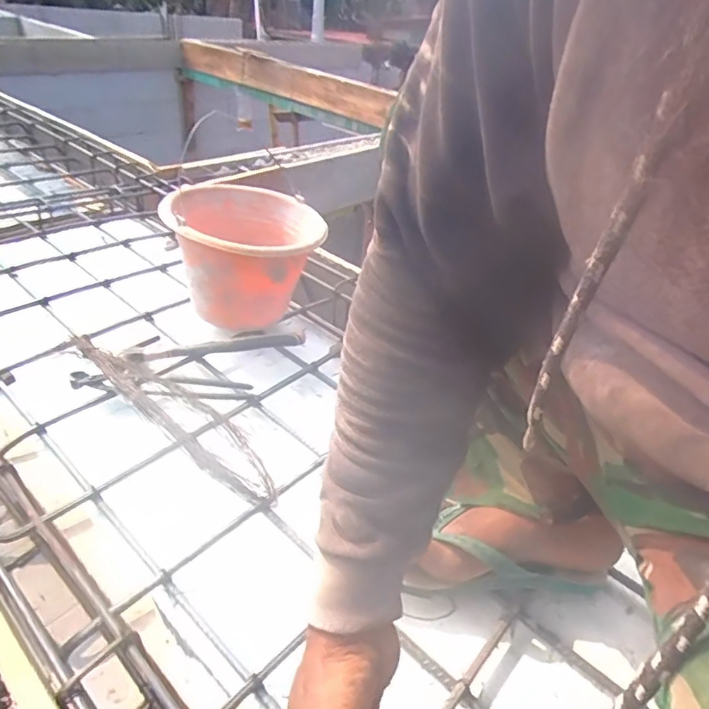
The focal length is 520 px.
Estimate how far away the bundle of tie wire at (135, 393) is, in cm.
67.0
